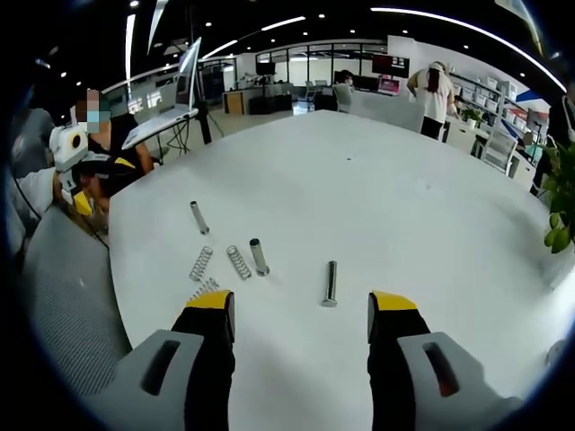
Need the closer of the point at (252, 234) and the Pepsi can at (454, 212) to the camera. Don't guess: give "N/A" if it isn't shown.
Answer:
N/A
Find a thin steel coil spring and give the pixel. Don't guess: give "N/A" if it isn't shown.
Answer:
(206, 286)
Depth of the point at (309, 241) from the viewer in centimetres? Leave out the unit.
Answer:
26.8
